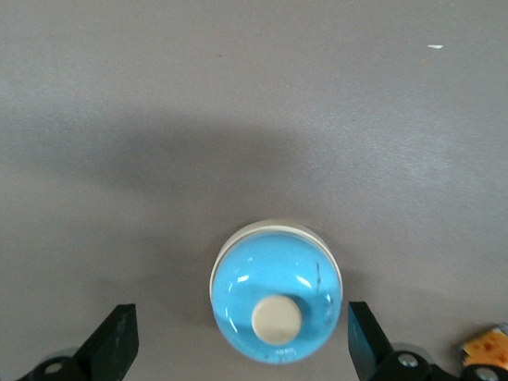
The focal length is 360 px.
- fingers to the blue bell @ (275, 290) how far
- From the fingertips, the distance to the blue bell @ (275, 290) comes to 26 mm.
